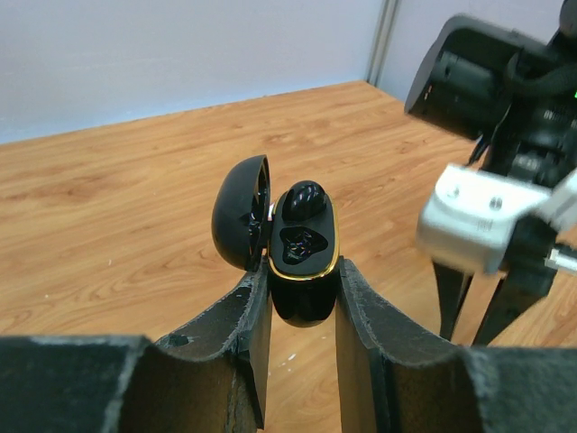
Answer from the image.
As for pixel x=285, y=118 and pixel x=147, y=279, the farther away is pixel x=285, y=118.
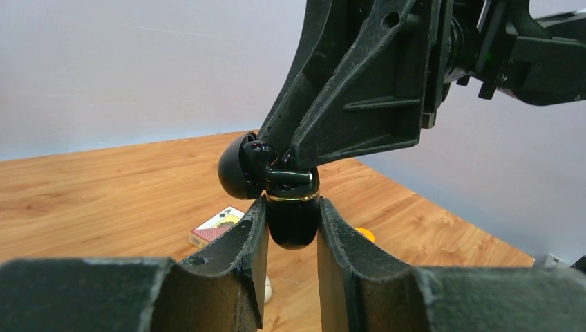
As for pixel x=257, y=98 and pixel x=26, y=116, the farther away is pixel x=257, y=98.
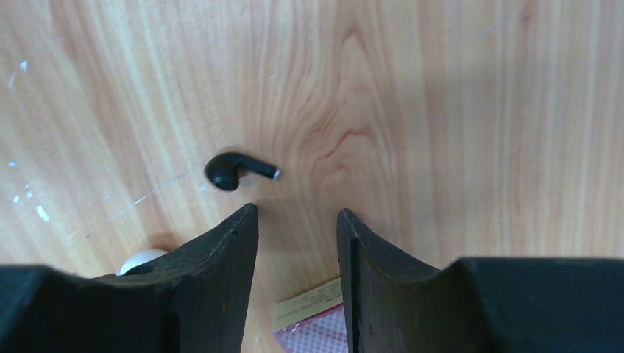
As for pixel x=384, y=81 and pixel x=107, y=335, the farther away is pixel x=384, y=81.
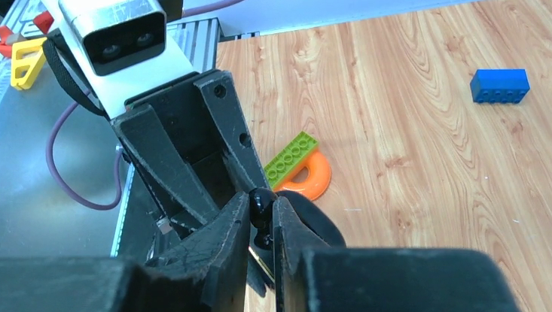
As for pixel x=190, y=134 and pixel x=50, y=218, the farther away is pixel x=50, y=218.
